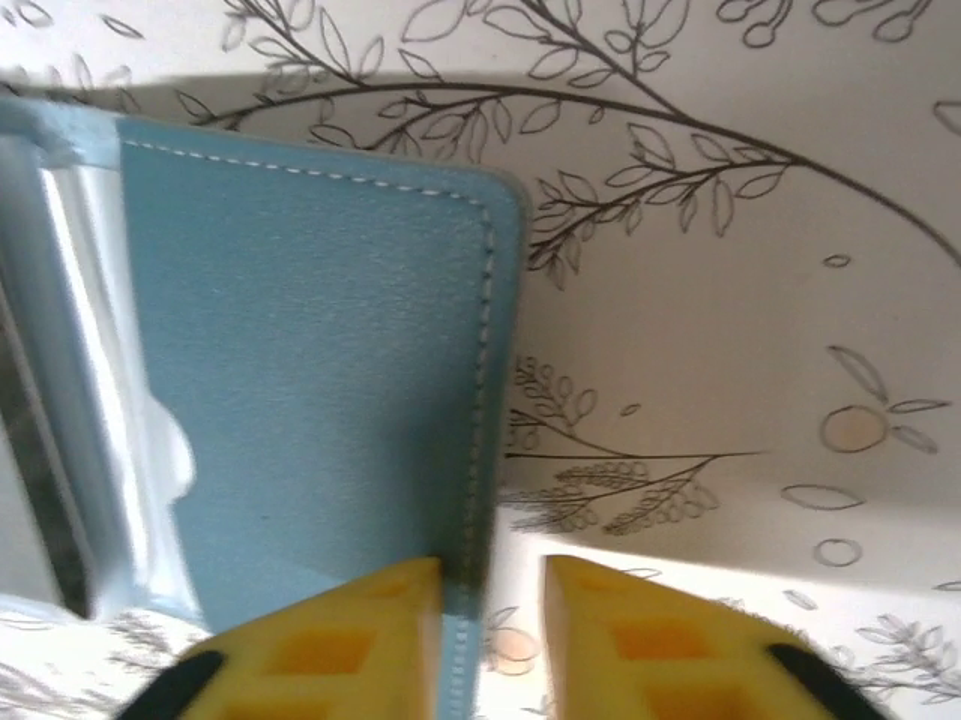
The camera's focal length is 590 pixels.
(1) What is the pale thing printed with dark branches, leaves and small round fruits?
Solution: A patterned surface
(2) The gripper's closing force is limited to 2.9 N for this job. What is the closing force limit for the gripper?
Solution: The gripper's closing force is limited to 2.9 N.
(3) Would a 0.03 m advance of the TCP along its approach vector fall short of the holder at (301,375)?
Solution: nope
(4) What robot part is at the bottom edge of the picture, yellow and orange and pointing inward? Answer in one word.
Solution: Gripper
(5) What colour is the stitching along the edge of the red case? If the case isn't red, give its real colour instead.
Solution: Blue
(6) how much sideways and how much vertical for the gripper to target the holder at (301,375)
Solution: left by 0.030 m; up by 0.031 m
